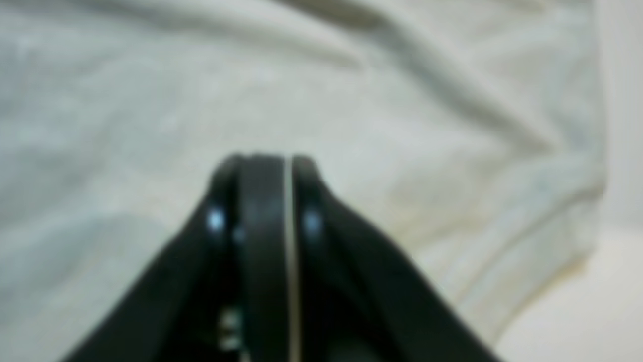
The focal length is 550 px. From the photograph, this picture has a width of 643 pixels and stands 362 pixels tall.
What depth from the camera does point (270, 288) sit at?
0.089 meters

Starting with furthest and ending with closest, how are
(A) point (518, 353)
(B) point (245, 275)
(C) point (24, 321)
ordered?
1. (A) point (518, 353)
2. (C) point (24, 321)
3. (B) point (245, 275)

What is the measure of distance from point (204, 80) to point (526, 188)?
0.362 ft

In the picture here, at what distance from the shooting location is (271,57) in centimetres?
16.2

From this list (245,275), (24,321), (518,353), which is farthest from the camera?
(518,353)

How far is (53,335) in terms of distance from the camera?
0.436 feet

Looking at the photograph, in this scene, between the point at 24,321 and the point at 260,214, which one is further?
the point at 24,321

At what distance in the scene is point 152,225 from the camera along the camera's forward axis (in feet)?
0.471

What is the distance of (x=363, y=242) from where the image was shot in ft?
0.290

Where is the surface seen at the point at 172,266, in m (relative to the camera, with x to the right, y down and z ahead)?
(-0.023, 0.013, 0.083)

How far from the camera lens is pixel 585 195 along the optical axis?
19.6cm

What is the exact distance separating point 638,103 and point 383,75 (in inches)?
4.05

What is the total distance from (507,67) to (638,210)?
74 mm

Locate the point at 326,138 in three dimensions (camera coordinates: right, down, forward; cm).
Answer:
(0.1, -1.2, 16.5)

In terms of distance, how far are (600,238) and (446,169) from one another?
0.221 feet

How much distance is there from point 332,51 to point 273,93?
0.88 inches

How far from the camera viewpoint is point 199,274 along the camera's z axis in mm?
82

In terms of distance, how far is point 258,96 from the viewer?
0.525 ft

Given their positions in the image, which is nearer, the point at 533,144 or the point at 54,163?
the point at 54,163

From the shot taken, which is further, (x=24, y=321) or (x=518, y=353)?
(x=518, y=353)

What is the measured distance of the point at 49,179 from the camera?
13.7 cm

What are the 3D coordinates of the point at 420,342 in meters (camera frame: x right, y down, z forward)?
(0.012, 0.021, 0.069)

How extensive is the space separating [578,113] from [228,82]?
0.122 m
